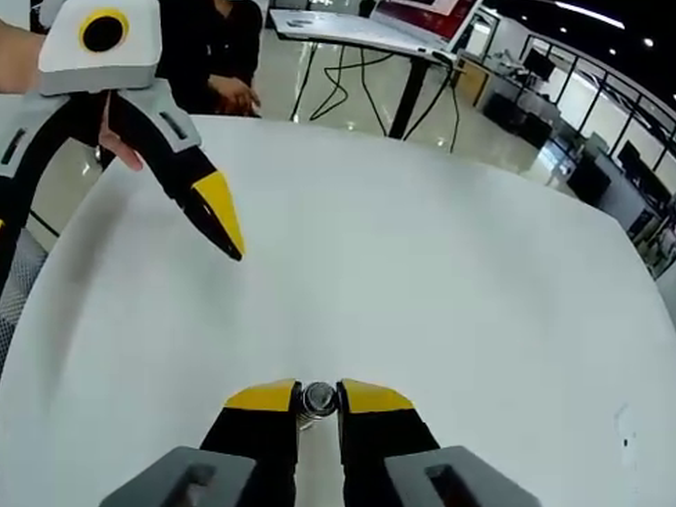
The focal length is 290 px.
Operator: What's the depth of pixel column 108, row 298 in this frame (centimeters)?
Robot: about 15.9 cm
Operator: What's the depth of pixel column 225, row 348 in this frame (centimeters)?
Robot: about 16.4 cm
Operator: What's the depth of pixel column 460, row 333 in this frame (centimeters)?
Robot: about 22.2 cm
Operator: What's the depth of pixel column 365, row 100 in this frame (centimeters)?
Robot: about 239.0 cm
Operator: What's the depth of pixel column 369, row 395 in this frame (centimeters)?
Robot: about 9.7 cm
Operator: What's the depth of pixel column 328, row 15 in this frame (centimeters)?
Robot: about 39.6 cm
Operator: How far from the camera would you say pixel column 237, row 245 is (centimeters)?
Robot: about 14.9 cm
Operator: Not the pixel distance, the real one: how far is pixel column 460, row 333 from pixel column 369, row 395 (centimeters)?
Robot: about 15.6 cm
